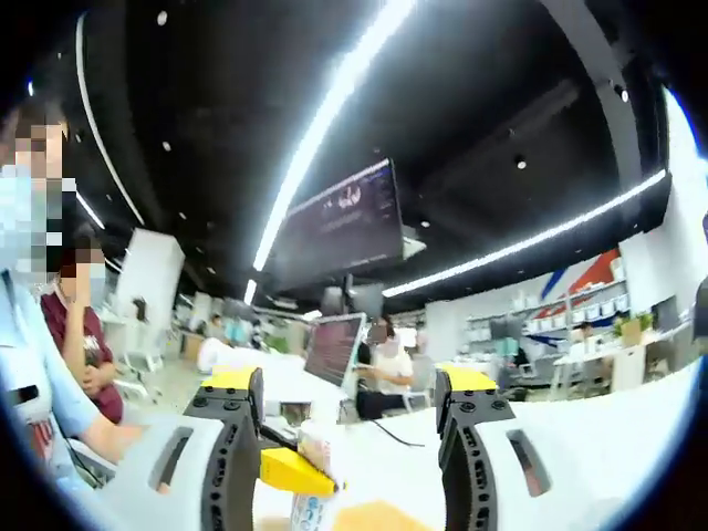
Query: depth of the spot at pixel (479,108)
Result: 1.55 m.
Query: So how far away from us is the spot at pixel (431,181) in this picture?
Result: 2.52 m.
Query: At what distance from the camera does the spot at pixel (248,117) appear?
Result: 1.77 m.
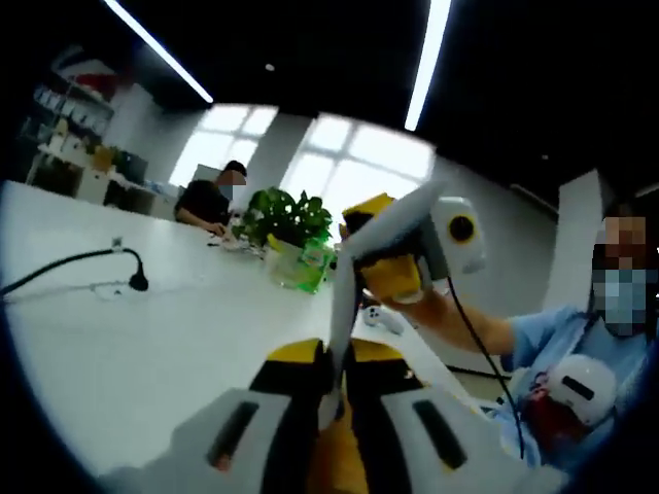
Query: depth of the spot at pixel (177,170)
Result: 3.02 m.
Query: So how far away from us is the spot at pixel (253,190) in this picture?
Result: 2.73 m.
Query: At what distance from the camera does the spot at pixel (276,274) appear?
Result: 0.73 m.
